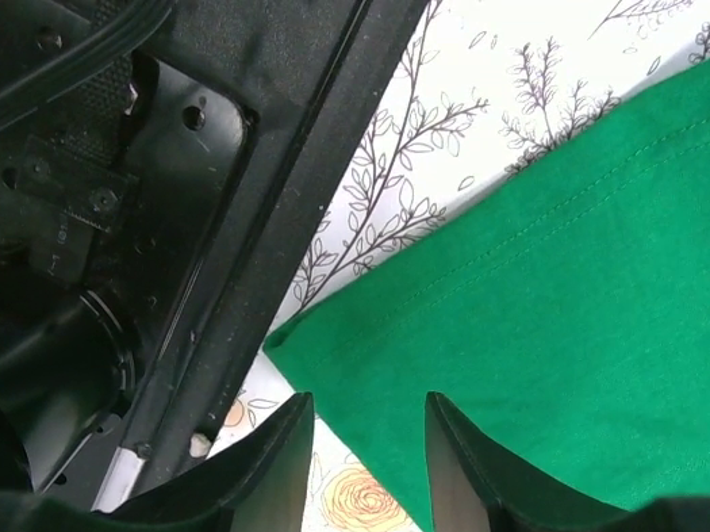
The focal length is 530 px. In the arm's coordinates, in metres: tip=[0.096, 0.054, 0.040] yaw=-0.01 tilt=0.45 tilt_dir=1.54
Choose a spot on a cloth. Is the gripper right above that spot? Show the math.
Cloth: at (607, 314)
Going straight down, the gripper lands at: (367, 351)
Offset right in the picture ≈ 0.077 m
Offset up in the picture ≈ 0.014 m
Picture right, in the arm's axes = (cos(yaw), sin(yaw)) = (cos(-0.01), sin(-0.01)) = (1.000, -0.010)
Picture up, in the arm's axes = (-sin(yaw), cos(yaw)) = (0.010, 1.000)
Move = offset right × picture right + offset up × picture up = 0.077 × (1.000, -0.010) + 0.014 × (0.010, 1.000) = (0.077, 0.013) m
Target = tip + move = (0.096, 0.054) + (0.077, 0.013) = (0.173, 0.067) m
Distance to move = √(0.077² + 0.013²) = 0.078 m
Lined up (within 0.02 m)? 0.078 ≥ 0.02, so no
